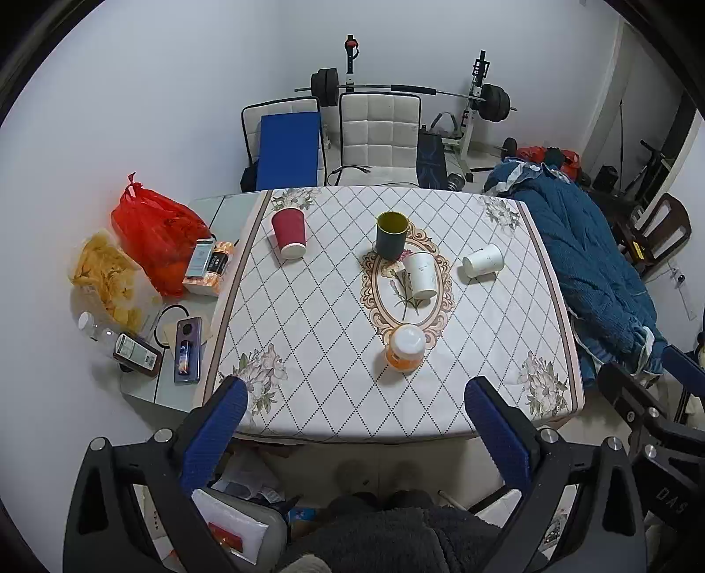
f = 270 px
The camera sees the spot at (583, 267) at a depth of 104.6cm.
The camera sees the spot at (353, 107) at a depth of 110.3cm.
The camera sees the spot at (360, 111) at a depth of 112.2cm.
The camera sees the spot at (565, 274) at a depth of 109.6cm.
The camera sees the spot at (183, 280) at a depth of 59.2cm.
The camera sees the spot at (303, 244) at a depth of 63.6cm.
